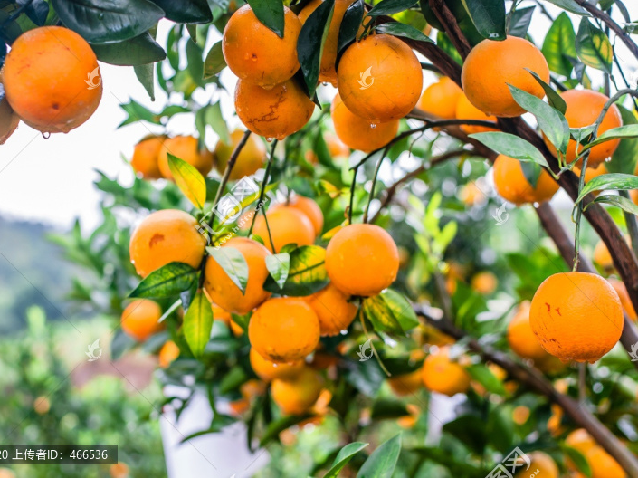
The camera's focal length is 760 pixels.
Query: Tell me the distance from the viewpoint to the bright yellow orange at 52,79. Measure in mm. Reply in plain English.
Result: The bright yellow orange at 52,79 is at a depth of 534 mm.
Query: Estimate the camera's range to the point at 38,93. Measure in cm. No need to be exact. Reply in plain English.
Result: Looking through the camera, the point at 38,93 is about 54 cm away.
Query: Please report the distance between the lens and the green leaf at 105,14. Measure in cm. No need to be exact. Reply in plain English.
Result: From the lens, the green leaf at 105,14 is about 56 cm away.
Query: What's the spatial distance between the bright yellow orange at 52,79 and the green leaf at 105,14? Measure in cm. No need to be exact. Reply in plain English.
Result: Taking depth into account, the bright yellow orange at 52,79 and the green leaf at 105,14 are 7 cm apart.
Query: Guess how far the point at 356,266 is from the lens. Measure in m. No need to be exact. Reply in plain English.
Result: Looking through the camera, the point at 356,266 is about 0.66 m away.
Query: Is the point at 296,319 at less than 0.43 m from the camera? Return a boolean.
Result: False
